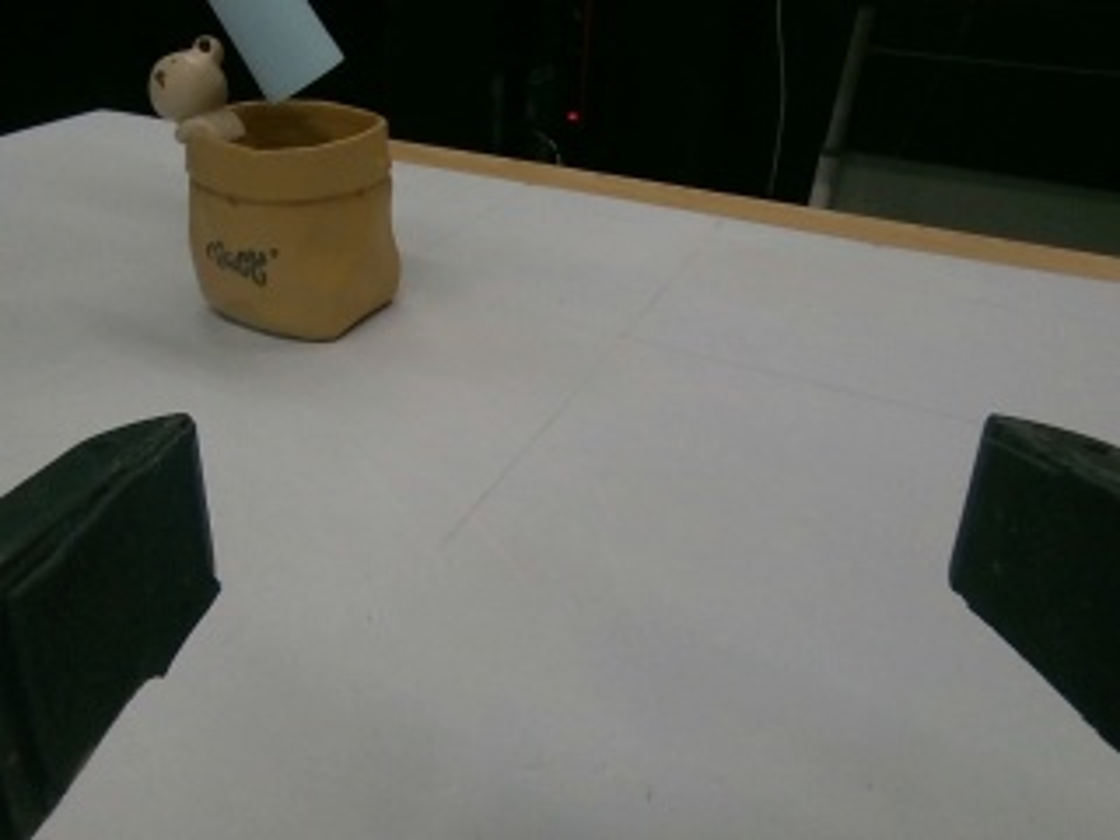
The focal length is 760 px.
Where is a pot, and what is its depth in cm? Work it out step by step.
Pixel: (292, 218)
Opposite edges: (189, 226), (388, 217)
Size in the image = sqrt((388 - 189)^2 + (226 - 217)^2) = 199 px
Real size ≈ 7.8 cm
Distance = focal length * real size / size in the image = 760 * 7.8 / 199 = 29.8 cm
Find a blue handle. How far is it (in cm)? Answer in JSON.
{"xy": [274, 43], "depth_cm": 26.1}
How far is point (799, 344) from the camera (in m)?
0.300
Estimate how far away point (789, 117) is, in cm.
155.2
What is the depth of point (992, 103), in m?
1.376
